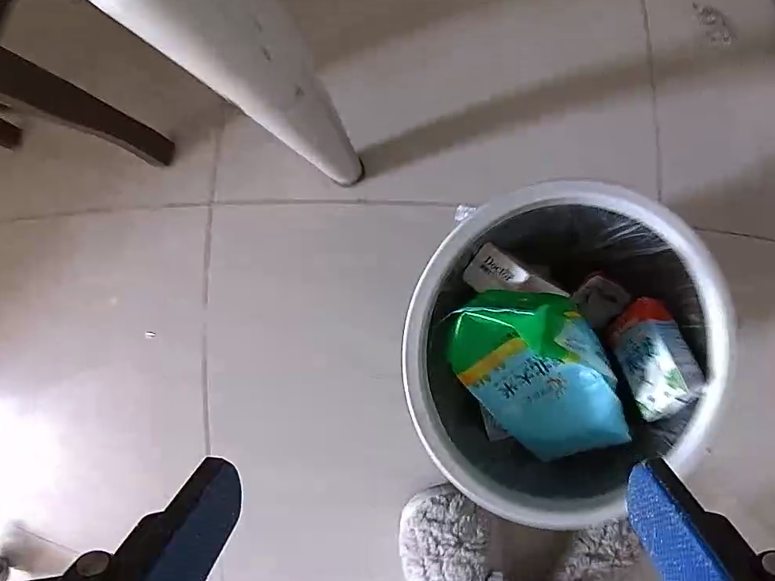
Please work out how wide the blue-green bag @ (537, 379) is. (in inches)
4.1 inches.
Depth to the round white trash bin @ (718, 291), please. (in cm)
30.8 centimeters.
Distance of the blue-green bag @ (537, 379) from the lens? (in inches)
13.7 inches.
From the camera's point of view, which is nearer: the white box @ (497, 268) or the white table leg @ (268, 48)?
The white table leg.
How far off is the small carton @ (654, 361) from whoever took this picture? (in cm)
33.9 centimeters.
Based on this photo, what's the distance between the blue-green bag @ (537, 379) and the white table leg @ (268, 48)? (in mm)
283 millimeters.
